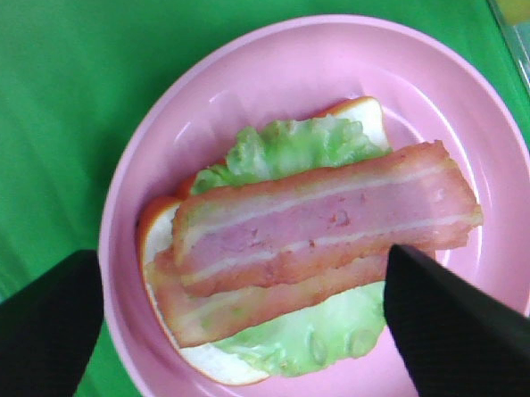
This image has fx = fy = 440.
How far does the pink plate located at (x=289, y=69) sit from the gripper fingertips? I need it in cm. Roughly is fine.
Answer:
Distance is 12 cm.
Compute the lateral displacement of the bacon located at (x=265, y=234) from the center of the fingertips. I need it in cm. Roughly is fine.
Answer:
It's 1 cm to the right.
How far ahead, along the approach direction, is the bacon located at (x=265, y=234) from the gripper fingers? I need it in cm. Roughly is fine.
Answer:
Close to 6 cm.
